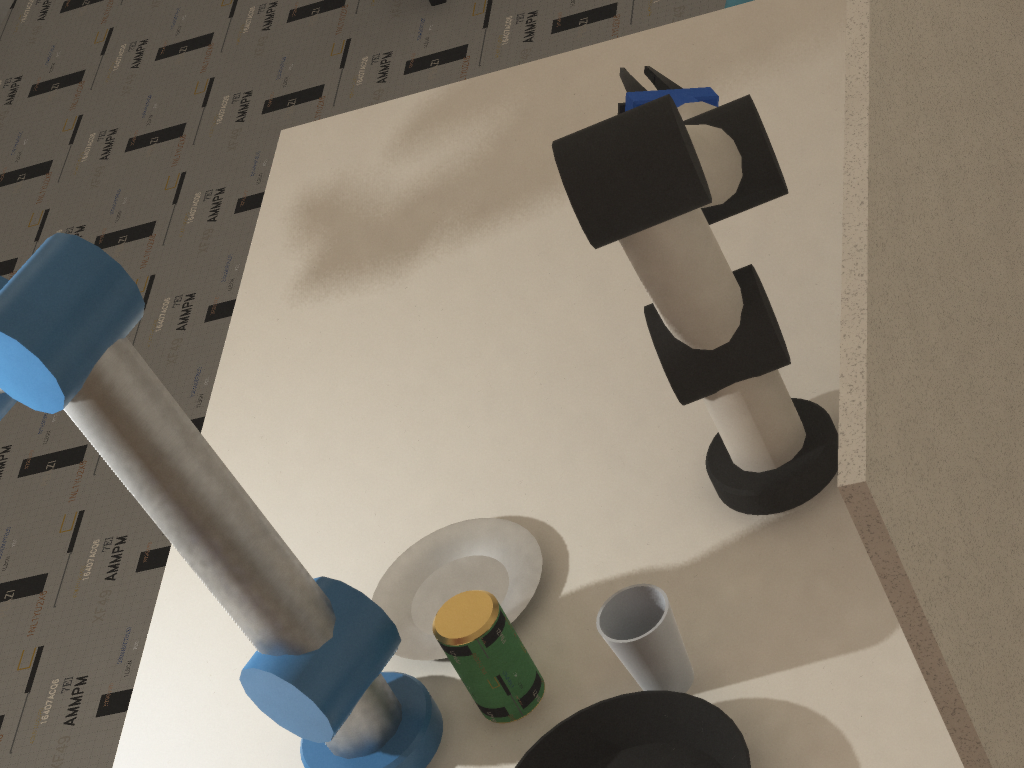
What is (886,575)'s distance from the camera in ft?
6.280

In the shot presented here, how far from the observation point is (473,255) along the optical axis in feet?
10.174

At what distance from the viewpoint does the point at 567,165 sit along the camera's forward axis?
2293mm

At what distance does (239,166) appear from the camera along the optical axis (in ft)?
17.014

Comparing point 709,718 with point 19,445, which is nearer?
point 709,718

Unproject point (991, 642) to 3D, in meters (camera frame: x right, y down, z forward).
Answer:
(0.380, 0.205, 2.151)

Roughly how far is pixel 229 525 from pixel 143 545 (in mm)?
2112

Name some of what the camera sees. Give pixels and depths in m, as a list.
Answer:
- cup [646, 638]: 2.412 m

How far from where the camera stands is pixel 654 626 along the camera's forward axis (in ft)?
8.155

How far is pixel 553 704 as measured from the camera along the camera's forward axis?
2533 millimetres

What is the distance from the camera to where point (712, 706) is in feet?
7.839

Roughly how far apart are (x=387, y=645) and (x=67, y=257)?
19.26 inches

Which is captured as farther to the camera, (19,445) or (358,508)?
(19,445)

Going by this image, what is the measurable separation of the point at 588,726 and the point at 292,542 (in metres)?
0.524

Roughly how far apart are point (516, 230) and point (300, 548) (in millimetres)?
490

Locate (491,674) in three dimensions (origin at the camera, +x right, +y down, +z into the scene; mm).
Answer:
(-19, 266, 2490)

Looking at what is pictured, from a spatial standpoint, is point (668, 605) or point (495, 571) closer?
point (668, 605)

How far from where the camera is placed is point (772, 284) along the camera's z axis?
9.360 feet
